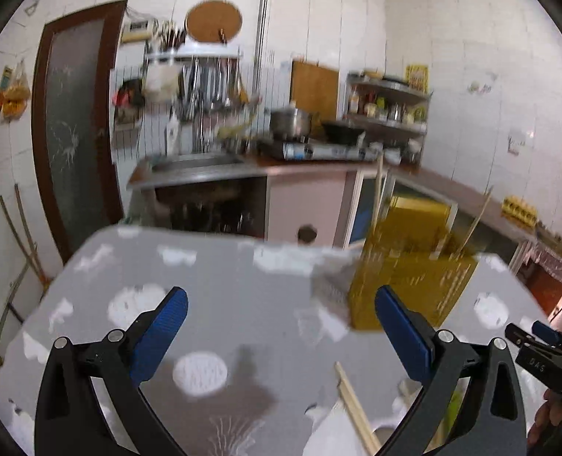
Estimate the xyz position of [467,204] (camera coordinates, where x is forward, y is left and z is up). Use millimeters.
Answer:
(955, -1043, 127)

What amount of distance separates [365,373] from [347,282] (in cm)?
16.5

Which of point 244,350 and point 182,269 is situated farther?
point 182,269

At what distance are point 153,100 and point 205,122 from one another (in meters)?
0.368

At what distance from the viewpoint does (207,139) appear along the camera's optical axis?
1.278 m

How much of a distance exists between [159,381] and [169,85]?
4.258 ft

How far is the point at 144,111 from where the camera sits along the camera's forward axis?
3.464ft

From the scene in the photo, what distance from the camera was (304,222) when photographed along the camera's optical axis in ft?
4.376

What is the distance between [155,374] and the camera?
0.614ft

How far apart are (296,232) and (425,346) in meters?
1.276

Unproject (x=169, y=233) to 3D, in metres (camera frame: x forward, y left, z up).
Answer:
(0.440, 0.234, -0.012)

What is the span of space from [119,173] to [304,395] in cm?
150.6

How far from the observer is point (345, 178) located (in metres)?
1.341

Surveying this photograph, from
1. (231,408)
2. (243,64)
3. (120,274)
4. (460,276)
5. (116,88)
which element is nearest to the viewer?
(231,408)

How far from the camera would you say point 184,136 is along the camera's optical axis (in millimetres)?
1245

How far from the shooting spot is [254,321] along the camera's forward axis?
281 millimetres

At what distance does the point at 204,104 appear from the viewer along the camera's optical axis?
113.5cm

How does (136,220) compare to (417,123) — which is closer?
(136,220)

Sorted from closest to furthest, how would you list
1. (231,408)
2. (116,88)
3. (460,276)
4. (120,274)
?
(231,408) < (460,276) < (120,274) < (116,88)

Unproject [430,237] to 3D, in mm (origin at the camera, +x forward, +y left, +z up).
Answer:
(283, -219, -14)

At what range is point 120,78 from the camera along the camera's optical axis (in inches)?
34.12

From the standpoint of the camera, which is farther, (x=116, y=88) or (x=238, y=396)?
(x=116, y=88)

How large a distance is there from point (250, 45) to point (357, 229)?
4.871 ft
